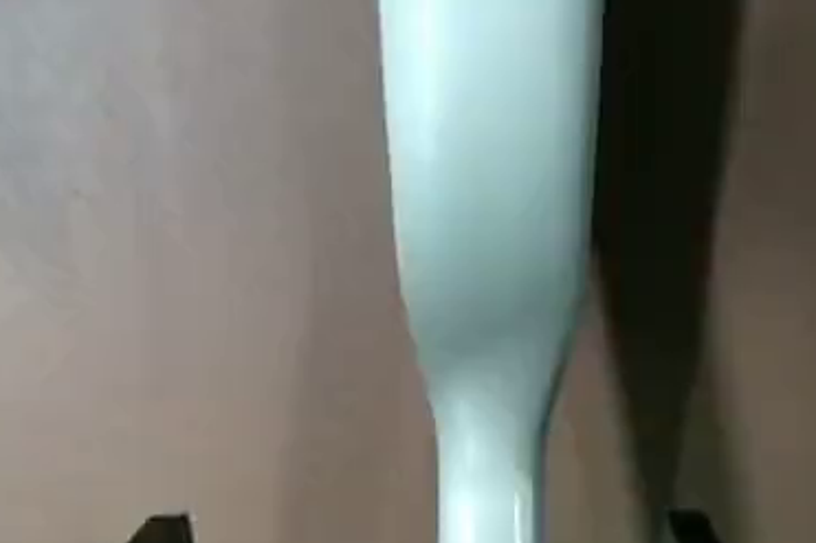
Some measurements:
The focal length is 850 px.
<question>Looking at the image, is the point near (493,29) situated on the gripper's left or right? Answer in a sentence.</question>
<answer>The side of the gripper that the point near (493,29) is on is the right.</answer>
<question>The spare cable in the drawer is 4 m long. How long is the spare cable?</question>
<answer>4 m</answer>
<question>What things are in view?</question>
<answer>A glossy tapered object, a plain surface, and two dark gripper tips</answer>
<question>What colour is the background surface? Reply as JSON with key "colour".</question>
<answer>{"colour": "brown"}</answer>
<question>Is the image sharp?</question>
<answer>No, it is soft and somewhat blurry.</answer>
